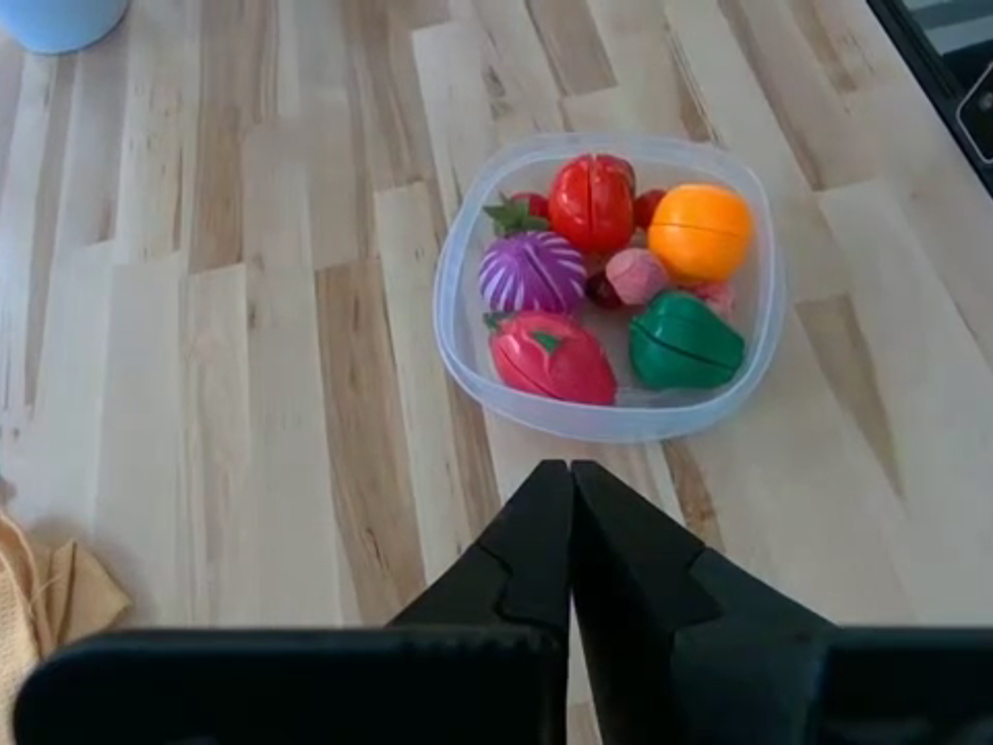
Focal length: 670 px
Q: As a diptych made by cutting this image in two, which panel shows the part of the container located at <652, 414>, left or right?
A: Right
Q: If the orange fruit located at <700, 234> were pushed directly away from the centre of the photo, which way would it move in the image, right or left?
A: Right
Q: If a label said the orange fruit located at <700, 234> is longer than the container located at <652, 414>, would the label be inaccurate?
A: Yes
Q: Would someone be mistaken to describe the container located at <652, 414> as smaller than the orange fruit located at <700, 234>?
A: Yes
